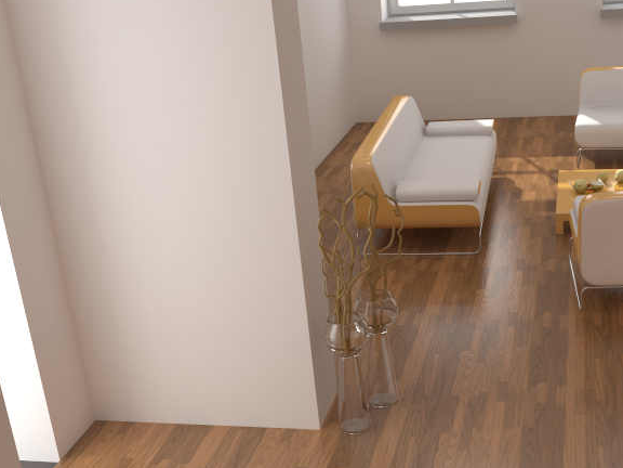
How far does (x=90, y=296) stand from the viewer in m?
4.39

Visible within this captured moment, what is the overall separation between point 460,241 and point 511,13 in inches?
145

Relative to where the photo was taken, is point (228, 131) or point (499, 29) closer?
point (228, 131)

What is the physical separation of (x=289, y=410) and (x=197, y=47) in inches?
64.7

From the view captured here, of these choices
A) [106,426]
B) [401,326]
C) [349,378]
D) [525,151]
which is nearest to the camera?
[349,378]

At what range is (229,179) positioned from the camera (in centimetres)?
401

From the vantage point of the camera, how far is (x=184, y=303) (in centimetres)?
427

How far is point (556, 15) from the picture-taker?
914 cm

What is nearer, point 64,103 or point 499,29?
point 64,103

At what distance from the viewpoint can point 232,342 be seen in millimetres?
4282

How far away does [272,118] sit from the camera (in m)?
3.87

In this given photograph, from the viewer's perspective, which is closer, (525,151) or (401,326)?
(401,326)

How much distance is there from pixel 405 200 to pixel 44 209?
8.63ft

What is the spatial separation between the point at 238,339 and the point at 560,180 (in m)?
3.55

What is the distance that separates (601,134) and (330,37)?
2768mm

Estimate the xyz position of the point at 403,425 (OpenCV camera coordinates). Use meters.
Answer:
(0.42, 0.86, 4.28)

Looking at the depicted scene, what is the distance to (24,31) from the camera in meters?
4.01

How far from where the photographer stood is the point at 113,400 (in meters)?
4.56

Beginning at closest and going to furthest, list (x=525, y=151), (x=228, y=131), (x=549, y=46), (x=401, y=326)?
(x=228, y=131), (x=401, y=326), (x=525, y=151), (x=549, y=46)

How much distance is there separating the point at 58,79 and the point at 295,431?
72.2 inches

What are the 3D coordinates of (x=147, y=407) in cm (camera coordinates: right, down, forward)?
(-77, 82, 453)

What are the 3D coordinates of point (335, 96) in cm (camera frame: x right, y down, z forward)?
(23, -130, 919)

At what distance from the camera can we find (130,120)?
4.03m
